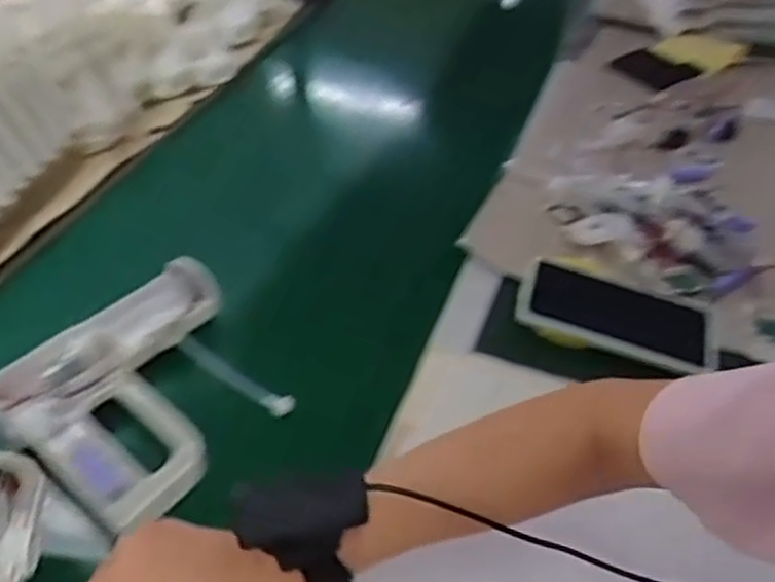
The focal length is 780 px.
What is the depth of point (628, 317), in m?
0.684
